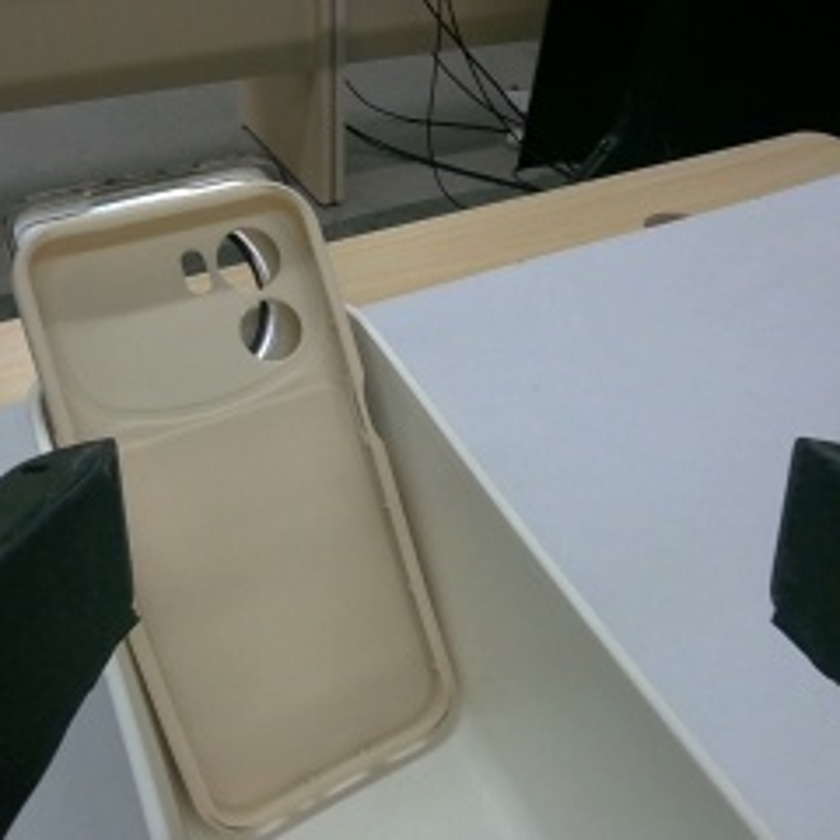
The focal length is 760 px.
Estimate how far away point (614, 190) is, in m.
0.559
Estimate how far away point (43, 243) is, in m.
0.190
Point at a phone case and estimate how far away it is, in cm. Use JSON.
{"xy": [246, 526], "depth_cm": 21.3}
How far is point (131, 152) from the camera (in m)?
2.029
